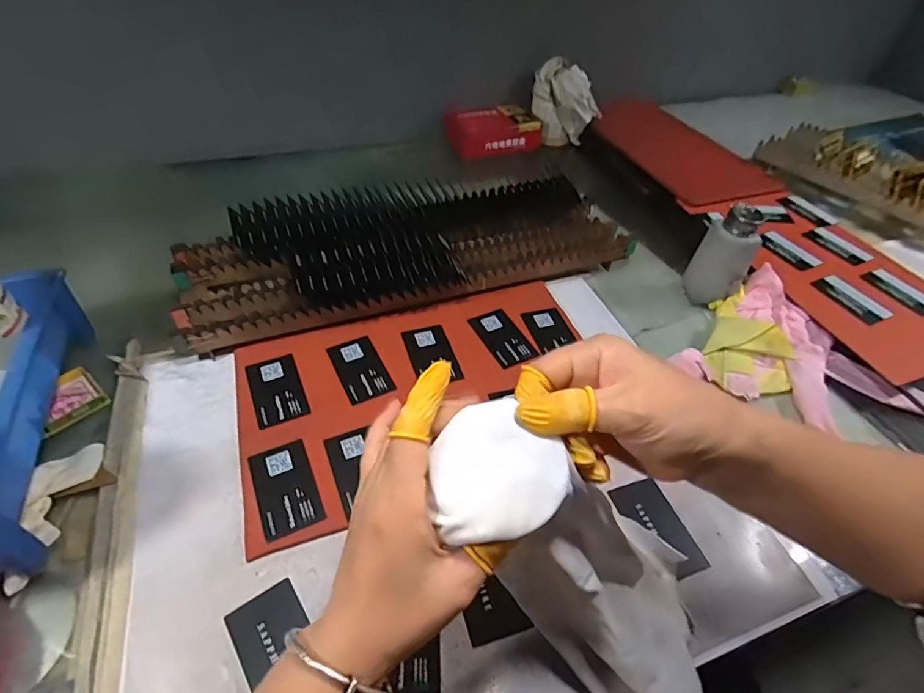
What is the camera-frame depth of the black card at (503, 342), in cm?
56.8
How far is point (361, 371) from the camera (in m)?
0.521
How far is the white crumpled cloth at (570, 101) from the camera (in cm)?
92.1
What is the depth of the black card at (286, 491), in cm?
42.7
